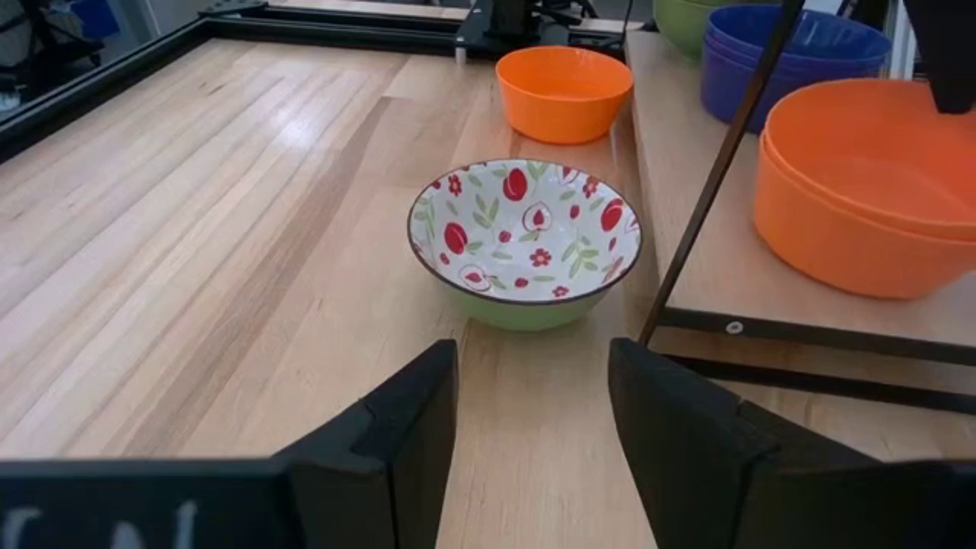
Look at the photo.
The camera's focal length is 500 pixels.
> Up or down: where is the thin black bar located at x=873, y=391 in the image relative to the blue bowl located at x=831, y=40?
Down.
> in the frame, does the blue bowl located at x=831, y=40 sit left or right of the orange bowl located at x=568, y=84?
Right.
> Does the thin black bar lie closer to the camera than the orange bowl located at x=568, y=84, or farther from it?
Closer.
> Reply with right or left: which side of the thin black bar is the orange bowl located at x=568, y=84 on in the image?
Left.
